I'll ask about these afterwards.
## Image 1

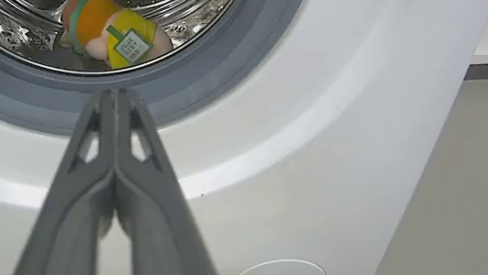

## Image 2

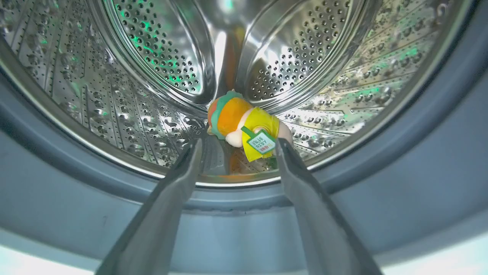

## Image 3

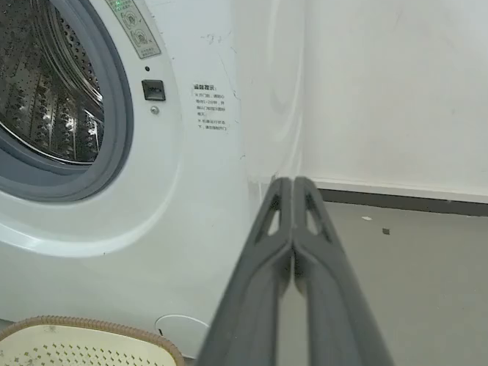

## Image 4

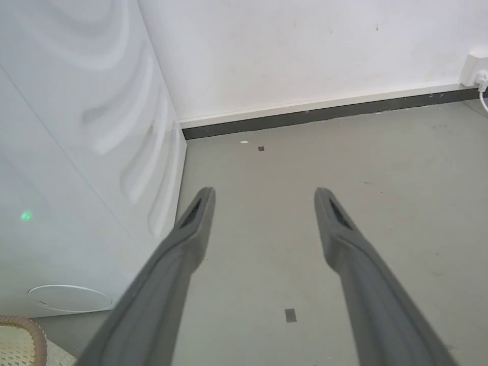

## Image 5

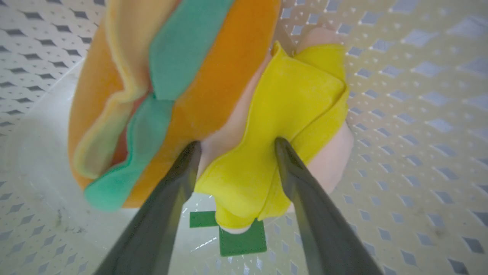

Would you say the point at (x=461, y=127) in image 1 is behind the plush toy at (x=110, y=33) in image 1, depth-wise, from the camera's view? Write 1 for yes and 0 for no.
1
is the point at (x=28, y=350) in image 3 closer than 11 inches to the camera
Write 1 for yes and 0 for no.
0
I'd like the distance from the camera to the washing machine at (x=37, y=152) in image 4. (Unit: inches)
8.9 inches or so.
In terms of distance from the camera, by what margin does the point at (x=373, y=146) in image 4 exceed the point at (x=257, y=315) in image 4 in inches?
I'd say 9.7 inches.
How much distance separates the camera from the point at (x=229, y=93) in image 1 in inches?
Maybe 15.8 inches.
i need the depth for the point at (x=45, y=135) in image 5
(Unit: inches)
Maybe 5.8 inches.
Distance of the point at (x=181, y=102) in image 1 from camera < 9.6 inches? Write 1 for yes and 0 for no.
0
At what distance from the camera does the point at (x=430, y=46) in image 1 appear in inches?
15.1 inches from the camera.
